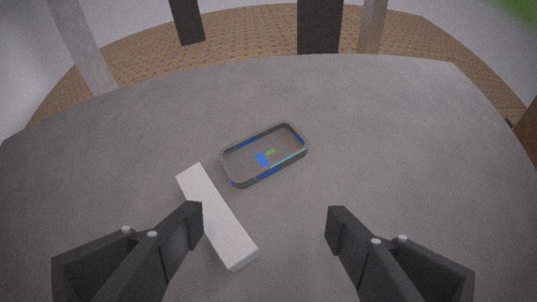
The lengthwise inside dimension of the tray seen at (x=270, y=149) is 81 mm.
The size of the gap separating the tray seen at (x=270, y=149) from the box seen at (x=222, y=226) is 16 mm.
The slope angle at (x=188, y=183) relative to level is 0°.
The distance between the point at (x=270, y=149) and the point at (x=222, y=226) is 100 mm.
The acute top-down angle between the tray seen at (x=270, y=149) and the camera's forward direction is 64°.
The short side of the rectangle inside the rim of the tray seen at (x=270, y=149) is 41 mm.
